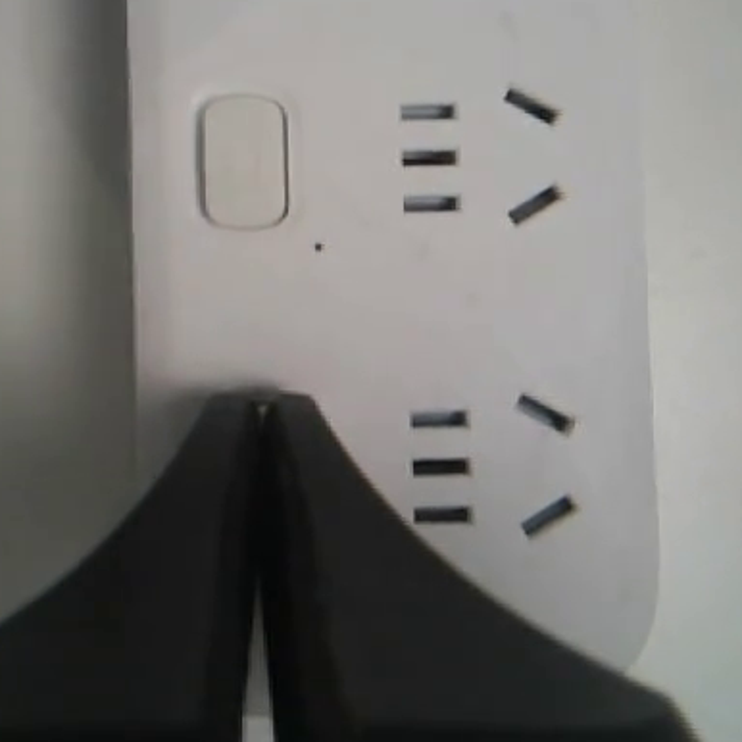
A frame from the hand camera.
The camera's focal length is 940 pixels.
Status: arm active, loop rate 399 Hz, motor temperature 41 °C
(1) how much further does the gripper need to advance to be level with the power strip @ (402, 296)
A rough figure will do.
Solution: 2 centimeters
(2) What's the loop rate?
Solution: The loop rate is 399 Hz.
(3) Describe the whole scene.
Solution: A white power strip lies on a pale surface, with two groups of dark slots and a rounded rectangular button or switch. Dark gripper fingers reach in from the bottom of the view, their tips close together over the strip. The image is slightly blurry, and the area on the left is more shaded.
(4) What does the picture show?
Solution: A dark gripper is positioned over a white power strip with two groups of socket slots and a button or switch.
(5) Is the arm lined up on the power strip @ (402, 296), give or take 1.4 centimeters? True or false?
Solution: false
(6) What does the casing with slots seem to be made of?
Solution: White plastic
